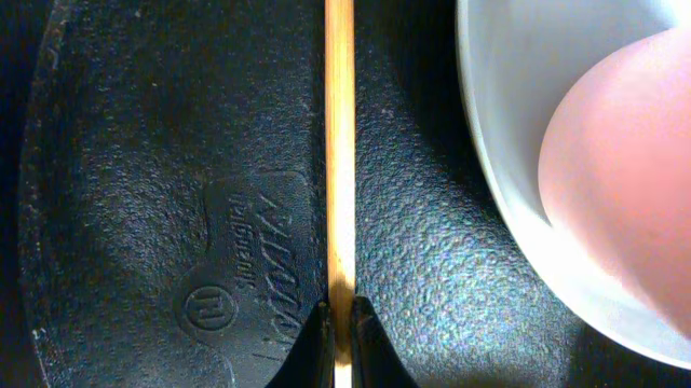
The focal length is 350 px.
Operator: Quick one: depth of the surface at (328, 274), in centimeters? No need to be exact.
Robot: about 10 cm
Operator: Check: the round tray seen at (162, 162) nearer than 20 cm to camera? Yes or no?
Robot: yes
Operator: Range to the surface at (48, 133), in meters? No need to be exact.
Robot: about 0.08 m
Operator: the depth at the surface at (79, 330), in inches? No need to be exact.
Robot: about 4 in
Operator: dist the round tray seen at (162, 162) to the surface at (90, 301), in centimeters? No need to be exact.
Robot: about 4 cm
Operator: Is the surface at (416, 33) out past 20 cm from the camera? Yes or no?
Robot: no
